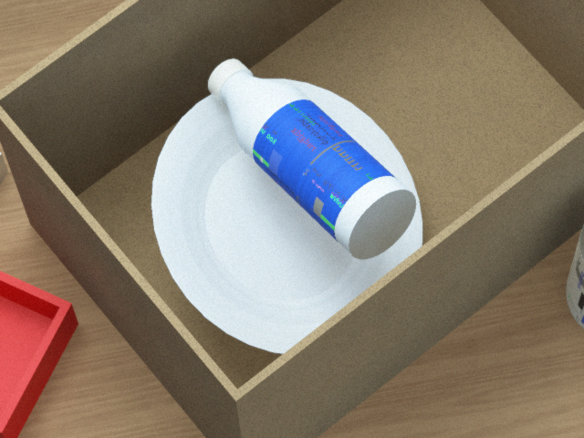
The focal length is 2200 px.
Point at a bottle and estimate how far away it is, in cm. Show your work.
Pixel: (315, 161)
Opposite edges: (278, 184), (335, 123)
Apparent size = √((335 − 278)² + (184 − 123)²) = 83 px
Actual size ≈ 5.6 cm
Distance from the camera = focal length × actual size ÷ apparent size = 2200 × 5.6 ÷ 83 = 148.4 cm
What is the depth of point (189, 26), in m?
1.53
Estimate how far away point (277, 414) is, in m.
1.44
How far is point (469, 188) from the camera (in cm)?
162.6
